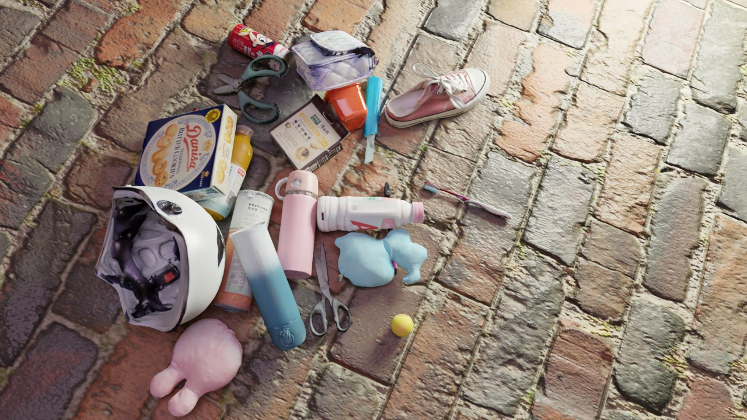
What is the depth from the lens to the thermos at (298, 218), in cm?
100.1
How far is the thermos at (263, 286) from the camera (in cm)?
91.6
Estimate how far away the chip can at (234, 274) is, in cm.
97.0
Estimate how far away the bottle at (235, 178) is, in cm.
102.4
